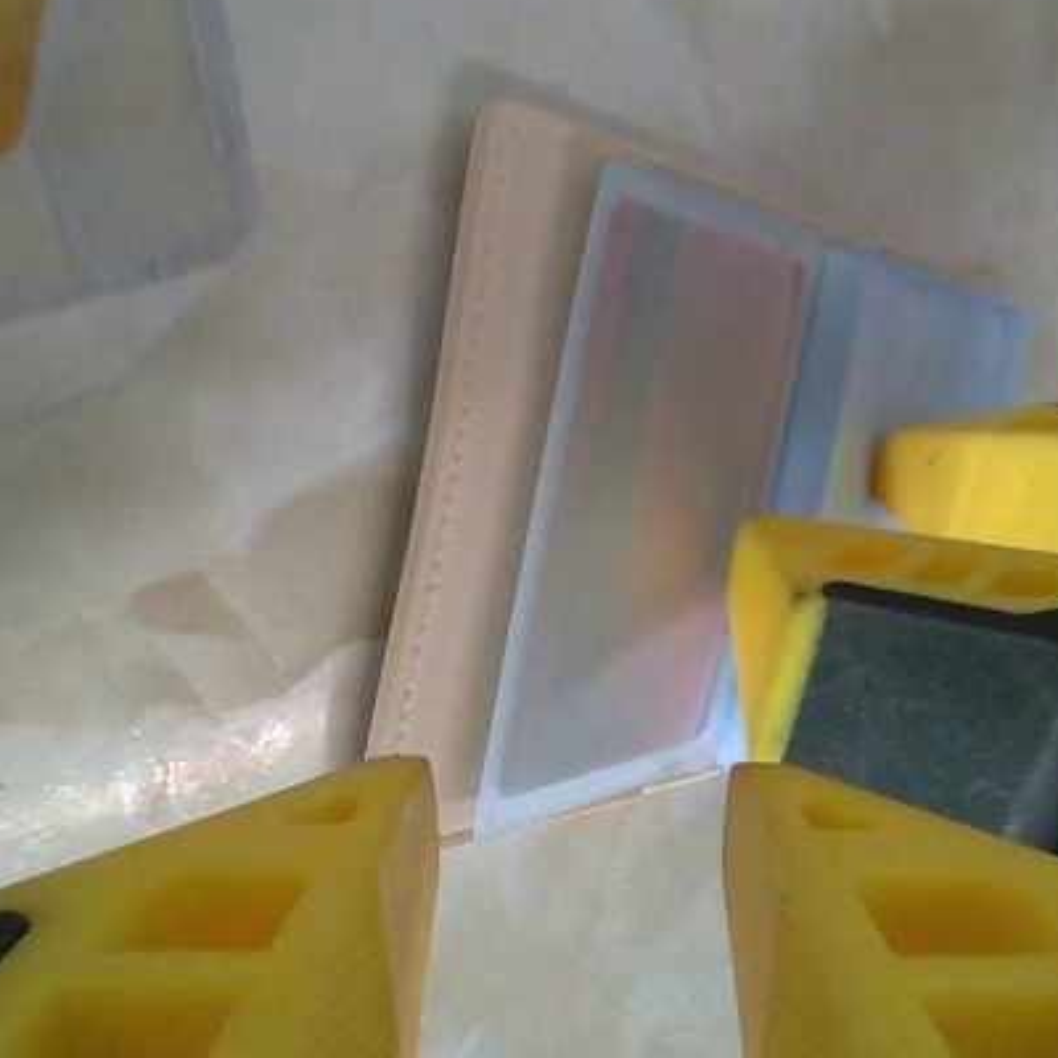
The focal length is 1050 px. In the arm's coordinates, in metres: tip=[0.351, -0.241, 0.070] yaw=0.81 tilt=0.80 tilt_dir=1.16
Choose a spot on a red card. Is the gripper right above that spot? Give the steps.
Red card: pixel (657, 464)
Going straight down, the gripper lands at: (286, 637)
Gap right in the picture ≈ 0.058 m
Gap up in the picture ≈ 0.014 m
Picture right, in the arm's axes = (cos(yaw), sin(yaw)) = (cos(0.81), sin(0.81)) = (0.689, 0.724)
Picture up, in the arm's axes = (-sin(yaw), cos(yaw)) = (-0.724, 0.689)
Move = gap right × picture right + gap up × picture up = 0.058 × (0.689, 0.724) + 0.014 × (-0.724, 0.689) = (0.030, 0.052) m
Goal = tip + move = (0.351, -0.241) + (0.030, 0.052) = (0.381, -0.189) m
Length of the move = √(0.030² + 0.052²) = 0.060 m
Lined up (within 0.02 m)? 0.060 ≥ 0.02, so no
